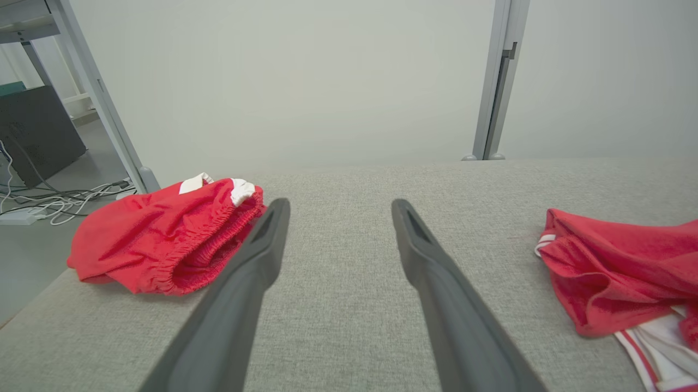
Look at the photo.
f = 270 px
Question: At which pixel can you see a metal frame leg, and how far away, in mm? (Use "None" if it's out of view.)
Answer: (109, 109), 739mm

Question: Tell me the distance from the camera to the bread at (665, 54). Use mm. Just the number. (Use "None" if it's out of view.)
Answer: None

Question: Would the spot at (124, 325) be more than 500mm from the camera in this shot? (yes/no)
Answer: no

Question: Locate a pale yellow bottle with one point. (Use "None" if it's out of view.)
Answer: None

Question: How long would a straight line from the spot at (372, 218) to the spot at (502, 97) be in mm? Just the number.
Answer: 531

